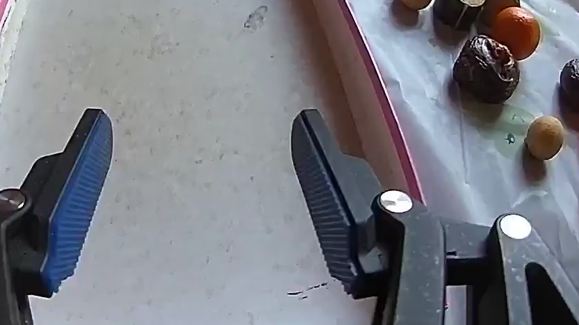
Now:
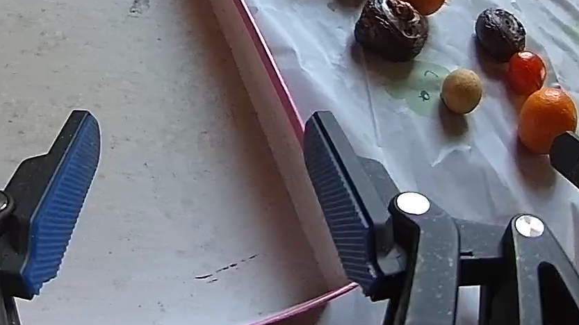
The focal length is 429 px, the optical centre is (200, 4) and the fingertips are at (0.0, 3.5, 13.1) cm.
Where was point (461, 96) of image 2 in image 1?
[544, 143]
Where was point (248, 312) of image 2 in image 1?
out of view
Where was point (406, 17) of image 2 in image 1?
[502, 60]
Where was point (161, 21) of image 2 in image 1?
[274, 38]
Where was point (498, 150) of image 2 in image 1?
[570, 199]
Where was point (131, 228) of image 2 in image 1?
[232, 238]
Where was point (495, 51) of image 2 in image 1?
[576, 102]
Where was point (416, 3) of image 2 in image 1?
[512, 47]
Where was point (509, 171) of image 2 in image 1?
[578, 221]
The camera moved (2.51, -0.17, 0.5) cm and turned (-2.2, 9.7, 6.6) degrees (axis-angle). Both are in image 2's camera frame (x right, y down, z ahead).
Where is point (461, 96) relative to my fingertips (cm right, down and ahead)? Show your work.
Same point in image 1: (544, 143)
Lens distortion: too large to triangulate
Depth ≈ 20.9 cm
Right of the camera ≈ 15.0 cm
Down from the camera ≈ 5.3 cm
From the fingertips = (right, down, depth) - fingertips = (15.0, 5.3, 20.9) - (0.0, 3.5, 13.1) = (15.0, 1.8, 7.8) cm
Is that point where the fingertips would close? no
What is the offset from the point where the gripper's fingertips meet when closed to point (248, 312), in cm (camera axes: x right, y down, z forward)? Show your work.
Same point in image 1: out of view, so can't triangulate
Depth ≈ 13.7 cm
Right of the camera ≈ 1.9 cm
Down from the camera ≈ 12.2 cm
From the fingertips = (right, down, depth) - fingertips = (1.9, 12.2, 13.7) - (0.0, 3.5, 13.1) = (1.9, 8.7, 0.6) cm
Is that point where the fingertips would close? no
